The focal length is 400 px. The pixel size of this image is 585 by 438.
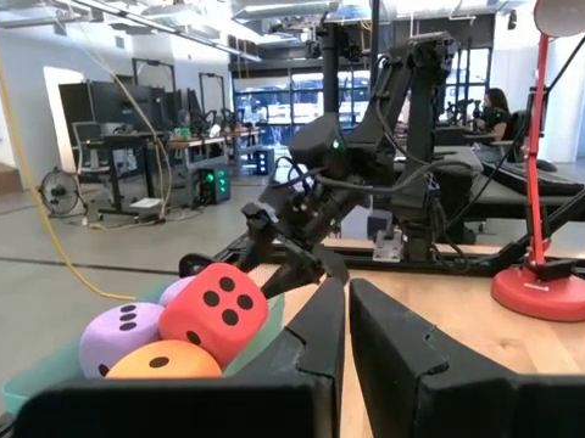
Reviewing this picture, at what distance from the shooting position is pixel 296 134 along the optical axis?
489 millimetres

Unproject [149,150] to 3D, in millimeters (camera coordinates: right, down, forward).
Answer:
(-1524, -734, 4273)

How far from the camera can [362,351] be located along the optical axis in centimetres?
9.1

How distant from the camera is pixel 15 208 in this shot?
4.962 meters

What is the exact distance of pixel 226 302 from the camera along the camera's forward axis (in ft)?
1.229

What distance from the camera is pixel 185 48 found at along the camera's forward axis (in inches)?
209.52

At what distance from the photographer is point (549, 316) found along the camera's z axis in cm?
52.3

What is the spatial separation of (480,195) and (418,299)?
0.526m

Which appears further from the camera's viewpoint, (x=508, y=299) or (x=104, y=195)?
(x=104, y=195)

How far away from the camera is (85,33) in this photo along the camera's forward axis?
205.63 inches

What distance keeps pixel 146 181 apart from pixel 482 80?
4083 mm

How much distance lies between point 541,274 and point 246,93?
509.6 centimetres

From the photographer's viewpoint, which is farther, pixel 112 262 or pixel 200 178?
pixel 200 178

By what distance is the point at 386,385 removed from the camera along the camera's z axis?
0.073 metres

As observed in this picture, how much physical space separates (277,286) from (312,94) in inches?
198.66

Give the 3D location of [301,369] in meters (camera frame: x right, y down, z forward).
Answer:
(0.001, 0.023, 0.060)

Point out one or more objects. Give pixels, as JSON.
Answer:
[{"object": "tray", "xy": [57, 377]}]

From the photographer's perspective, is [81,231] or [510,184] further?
[81,231]
